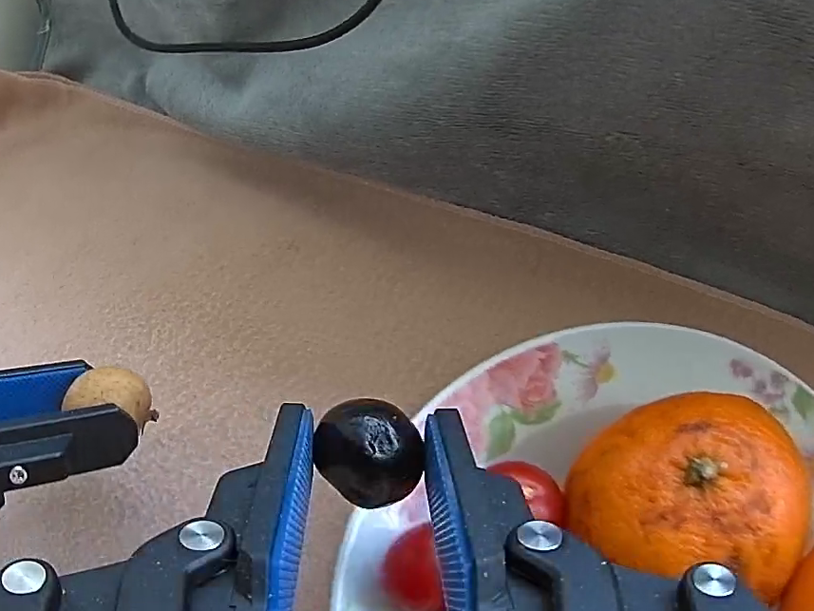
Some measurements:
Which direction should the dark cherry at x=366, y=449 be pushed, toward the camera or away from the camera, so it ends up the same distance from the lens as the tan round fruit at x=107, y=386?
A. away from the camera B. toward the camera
A
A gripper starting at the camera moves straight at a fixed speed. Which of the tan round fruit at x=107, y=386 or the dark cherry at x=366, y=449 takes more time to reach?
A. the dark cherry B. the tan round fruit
B
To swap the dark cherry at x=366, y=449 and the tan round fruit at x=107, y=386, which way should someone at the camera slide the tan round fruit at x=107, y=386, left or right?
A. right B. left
A
